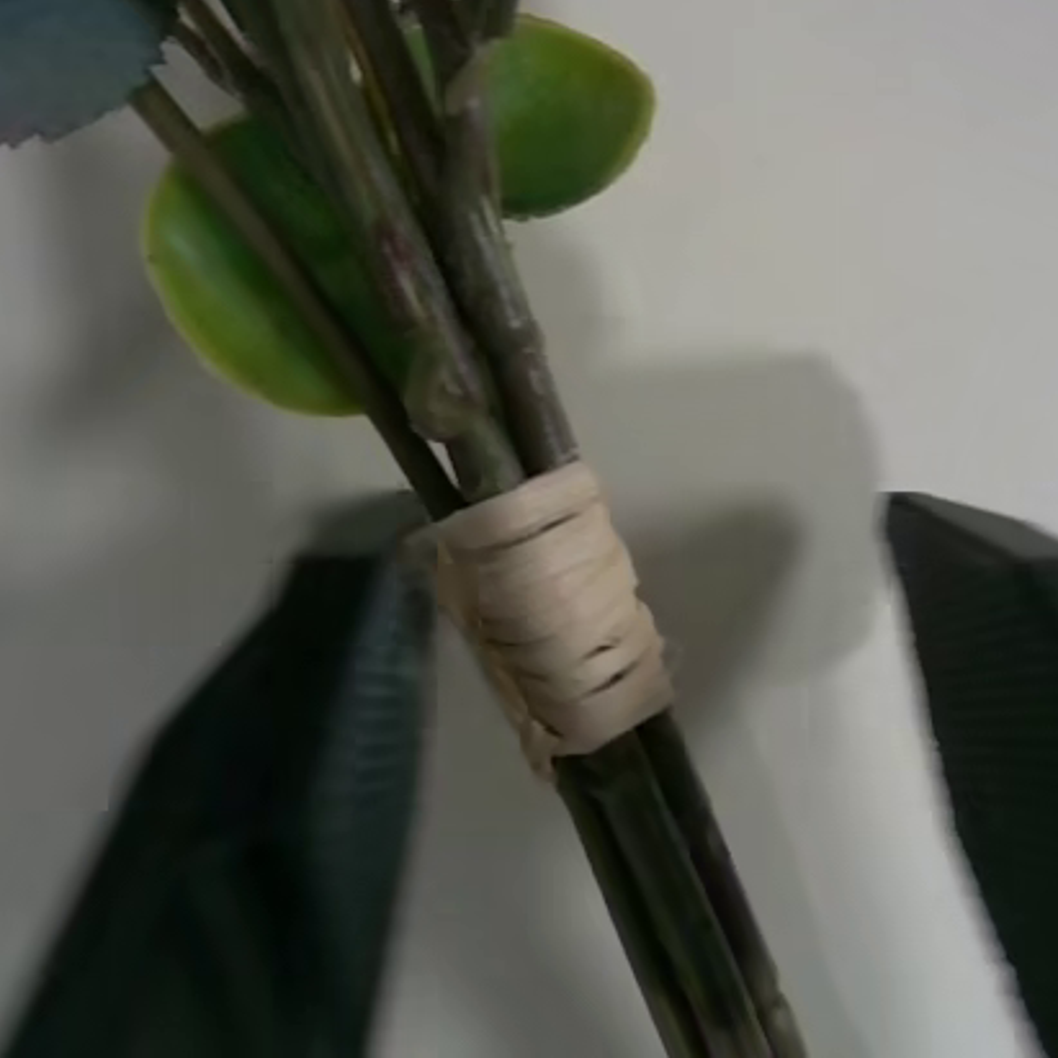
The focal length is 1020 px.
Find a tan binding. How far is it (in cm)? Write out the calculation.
Position in the image: (552, 606)
Endpoints: (496, 498), (615, 737)
Size in pixels = √((615 - 496)² + (737 - 498)²) = 267 px
True size ≈ 2.3 cm
Distance from the camera = focal length × true size / size in pixels = 1020 × 2.3 / 267 = 8.8 cm
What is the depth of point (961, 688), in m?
0.090
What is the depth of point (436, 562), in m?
0.090
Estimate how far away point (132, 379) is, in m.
0.107
